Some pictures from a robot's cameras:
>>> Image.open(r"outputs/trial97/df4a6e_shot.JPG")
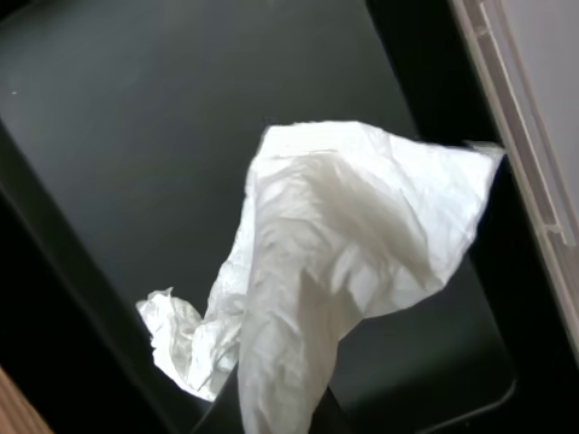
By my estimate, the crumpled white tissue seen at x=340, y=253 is 12.2 cm from the camera.
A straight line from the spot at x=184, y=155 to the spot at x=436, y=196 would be 9.8 cm long.
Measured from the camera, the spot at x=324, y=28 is 14.7 cm away.
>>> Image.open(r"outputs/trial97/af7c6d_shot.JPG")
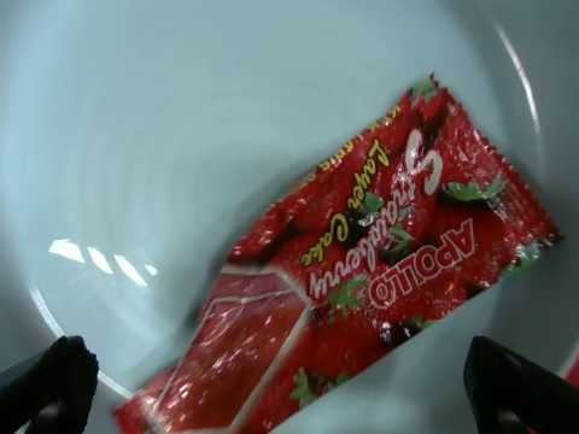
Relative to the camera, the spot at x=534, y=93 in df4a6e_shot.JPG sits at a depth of 15.1 cm.
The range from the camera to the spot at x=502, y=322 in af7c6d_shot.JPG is 11.9 cm.
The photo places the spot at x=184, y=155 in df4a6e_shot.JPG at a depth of 15.9 cm.
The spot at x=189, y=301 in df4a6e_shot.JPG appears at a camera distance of 17.4 cm.
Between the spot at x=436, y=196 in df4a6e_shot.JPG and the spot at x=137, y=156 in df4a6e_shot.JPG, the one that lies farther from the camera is the spot at x=137, y=156 in df4a6e_shot.JPG.
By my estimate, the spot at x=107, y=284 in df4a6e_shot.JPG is 17.2 cm from the camera.
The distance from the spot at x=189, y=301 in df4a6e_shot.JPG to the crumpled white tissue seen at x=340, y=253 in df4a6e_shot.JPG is 8.4 cm.
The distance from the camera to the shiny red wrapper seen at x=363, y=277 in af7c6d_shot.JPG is 11.4 cm.
